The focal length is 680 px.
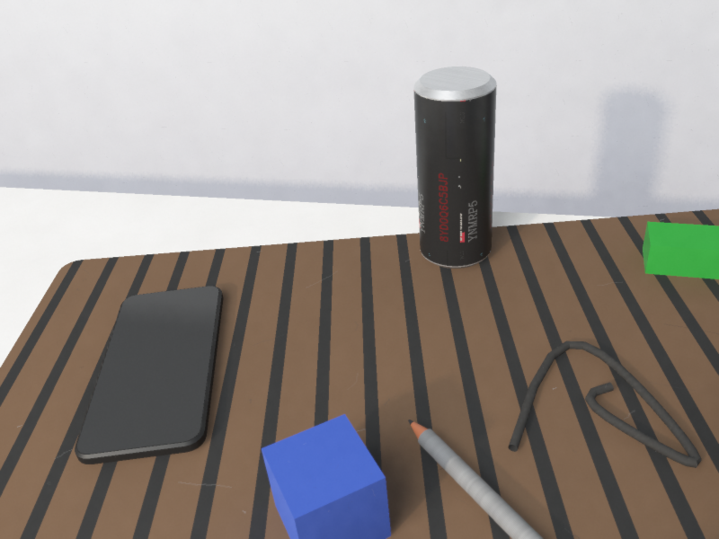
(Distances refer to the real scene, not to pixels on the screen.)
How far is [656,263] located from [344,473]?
0.928 ft

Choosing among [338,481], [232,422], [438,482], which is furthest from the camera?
[232,422]

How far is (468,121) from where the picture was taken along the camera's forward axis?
1.404ft

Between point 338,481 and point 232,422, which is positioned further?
point 232,422

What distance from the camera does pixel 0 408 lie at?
1.368ft

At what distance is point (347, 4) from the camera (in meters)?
0.76

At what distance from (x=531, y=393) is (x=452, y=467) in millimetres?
72

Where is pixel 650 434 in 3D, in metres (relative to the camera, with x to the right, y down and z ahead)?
(0.153, 0.087, 0.359)

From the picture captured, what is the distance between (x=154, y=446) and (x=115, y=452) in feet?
0.07

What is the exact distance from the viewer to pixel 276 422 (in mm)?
388

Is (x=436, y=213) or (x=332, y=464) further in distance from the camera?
(x=436, y=213)

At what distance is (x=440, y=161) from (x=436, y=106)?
3.7 cm

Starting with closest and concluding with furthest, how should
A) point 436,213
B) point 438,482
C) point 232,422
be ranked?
point 438,482
point 232,422
point 436,213

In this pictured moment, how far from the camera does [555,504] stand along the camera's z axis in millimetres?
329

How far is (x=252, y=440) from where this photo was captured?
37.9 centimetres

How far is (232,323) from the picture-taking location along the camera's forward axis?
466mm

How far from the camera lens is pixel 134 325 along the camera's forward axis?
460 millimetres

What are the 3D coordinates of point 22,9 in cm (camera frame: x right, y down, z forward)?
(-42.7, -33.0, 86.5)

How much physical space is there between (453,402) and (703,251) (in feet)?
0.67

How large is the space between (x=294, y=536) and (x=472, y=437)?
112mm

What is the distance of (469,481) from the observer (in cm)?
33.3

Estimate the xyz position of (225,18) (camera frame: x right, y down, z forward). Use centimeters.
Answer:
(-15.9, -29.8, 80.7)
